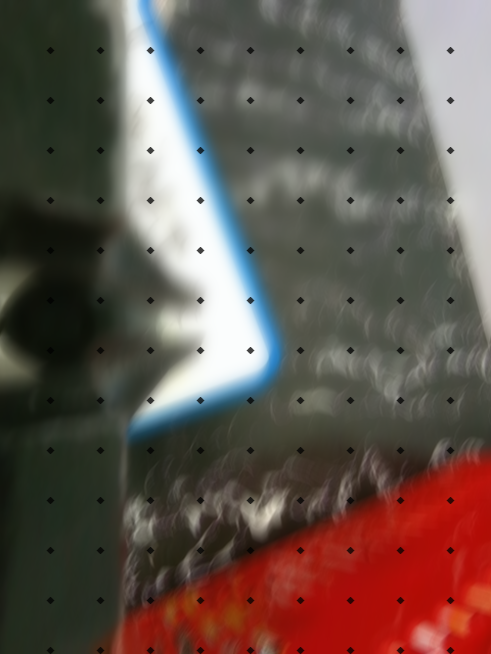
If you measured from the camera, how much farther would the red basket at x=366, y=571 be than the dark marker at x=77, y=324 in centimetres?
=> 15.8 centimeters.
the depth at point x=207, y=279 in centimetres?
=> 21.6 centimeters.
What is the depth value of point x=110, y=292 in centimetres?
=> 7.8 centimeters.
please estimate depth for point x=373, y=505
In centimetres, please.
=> 35.8 centimeters.
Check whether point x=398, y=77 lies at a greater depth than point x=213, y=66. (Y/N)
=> Y.
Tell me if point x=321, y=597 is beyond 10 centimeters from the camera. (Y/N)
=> Y.
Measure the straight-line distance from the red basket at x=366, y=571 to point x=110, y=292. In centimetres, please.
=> 22.8 centimeters.
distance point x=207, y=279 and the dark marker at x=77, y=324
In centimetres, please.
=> 15.1 centimeters.
